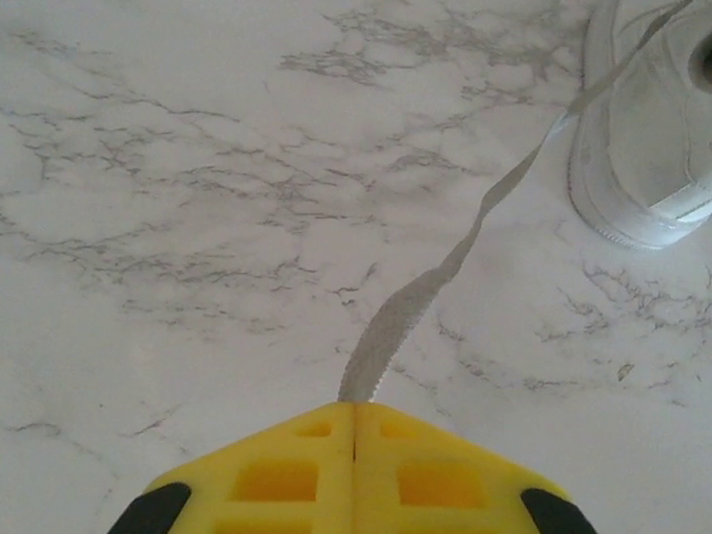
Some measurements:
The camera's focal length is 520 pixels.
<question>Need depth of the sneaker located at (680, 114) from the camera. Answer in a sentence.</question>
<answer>The sneaker located at (680, 114) sits about 26 centimetres away.</answer>
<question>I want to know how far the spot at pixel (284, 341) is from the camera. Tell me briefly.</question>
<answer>24 centimetres or so.</answer>
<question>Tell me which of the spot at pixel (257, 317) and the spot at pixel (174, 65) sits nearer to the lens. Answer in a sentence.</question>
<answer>That's the spot at pixel (257, 317).</answer>
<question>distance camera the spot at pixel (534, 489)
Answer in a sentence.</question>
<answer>I'd say 6 centimetres.</answer>
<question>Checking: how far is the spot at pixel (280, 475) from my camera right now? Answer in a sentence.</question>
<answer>It's 7 centimetres away.</answer>
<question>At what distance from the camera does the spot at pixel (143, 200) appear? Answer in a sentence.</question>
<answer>I'd say 25 centimetres.</answer>
